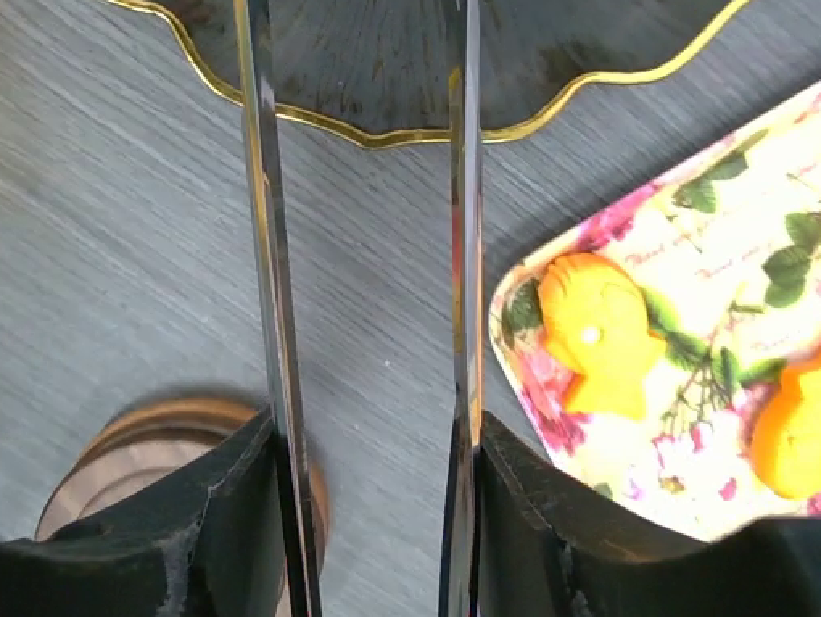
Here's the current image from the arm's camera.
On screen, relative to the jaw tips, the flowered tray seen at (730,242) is higher.
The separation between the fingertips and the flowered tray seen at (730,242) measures 15.2 cm.
